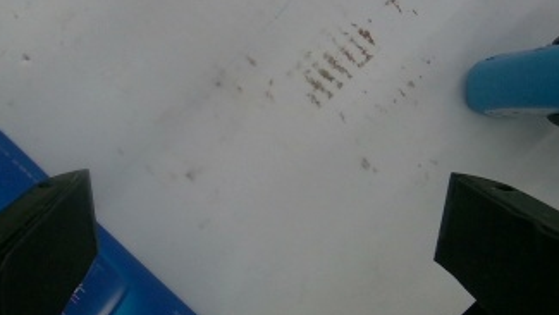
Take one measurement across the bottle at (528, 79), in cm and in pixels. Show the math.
True size: about 4.4 cm
Opposite edges: (526, 50), (531, 113)
Apparent size = sqrt((531 - 526)^2 + (113 - 50)^2) = 63 px
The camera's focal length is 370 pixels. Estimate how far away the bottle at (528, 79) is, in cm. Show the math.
Depth = focal length * true size / apparent size = 370 * 4.4 / 63 = 25.8 cm
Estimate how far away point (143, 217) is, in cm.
30.2
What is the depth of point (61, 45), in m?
0.286
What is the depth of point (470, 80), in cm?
30.2
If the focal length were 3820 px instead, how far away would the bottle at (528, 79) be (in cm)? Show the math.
Depth = focal length * true size / apparent size = 3820 * 4.4 / 63 = 266.8 cm
